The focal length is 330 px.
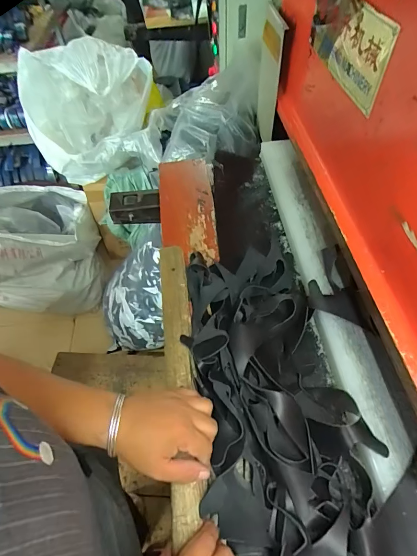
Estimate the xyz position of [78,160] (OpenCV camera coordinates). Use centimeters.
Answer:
(-43.4, -39.2, 110.9)

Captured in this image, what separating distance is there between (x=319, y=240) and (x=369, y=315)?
0.167 m

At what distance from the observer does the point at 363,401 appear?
43.0cm

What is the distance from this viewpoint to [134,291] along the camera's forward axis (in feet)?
4.425

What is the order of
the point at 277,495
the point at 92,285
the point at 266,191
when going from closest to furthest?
the point at 277,495 → the point at 266,191 → the point at 92,285

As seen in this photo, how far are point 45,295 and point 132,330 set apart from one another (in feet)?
1.440

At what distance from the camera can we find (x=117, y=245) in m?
1.737

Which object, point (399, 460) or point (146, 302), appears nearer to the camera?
point (399, 460)

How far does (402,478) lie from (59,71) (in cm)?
121.8

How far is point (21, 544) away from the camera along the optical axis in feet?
0.624

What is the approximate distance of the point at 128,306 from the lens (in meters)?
1.353

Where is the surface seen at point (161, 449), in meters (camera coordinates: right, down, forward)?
(-0.049, 0.179, 0.347)

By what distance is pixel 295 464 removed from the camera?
38.1 centimetres

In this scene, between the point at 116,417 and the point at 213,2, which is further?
the point at 213,2

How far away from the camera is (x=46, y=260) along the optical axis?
1456mm

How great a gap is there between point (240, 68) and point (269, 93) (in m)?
0.132

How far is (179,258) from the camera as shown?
0.546m

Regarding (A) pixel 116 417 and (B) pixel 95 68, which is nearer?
(A) pixel 116 417

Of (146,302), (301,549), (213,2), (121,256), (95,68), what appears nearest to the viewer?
(301,549)

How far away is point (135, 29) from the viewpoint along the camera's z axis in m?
1.217

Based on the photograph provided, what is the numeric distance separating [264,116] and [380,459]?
1.127 metres

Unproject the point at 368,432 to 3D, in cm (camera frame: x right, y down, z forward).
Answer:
(19.2, 18.5, 39.9)

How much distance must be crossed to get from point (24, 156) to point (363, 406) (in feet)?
5.233
